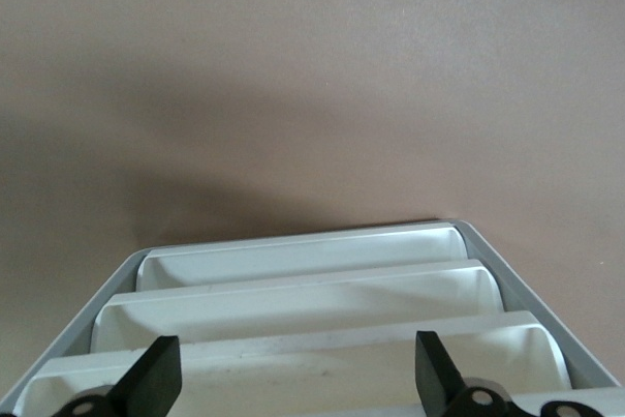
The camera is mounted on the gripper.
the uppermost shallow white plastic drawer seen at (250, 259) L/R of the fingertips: left
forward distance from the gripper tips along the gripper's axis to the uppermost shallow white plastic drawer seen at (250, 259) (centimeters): 16.3
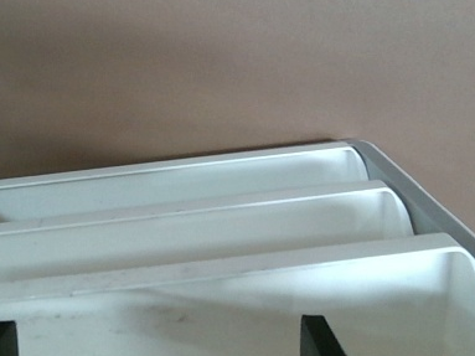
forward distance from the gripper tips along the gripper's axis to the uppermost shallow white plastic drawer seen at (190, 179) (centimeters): 15.2
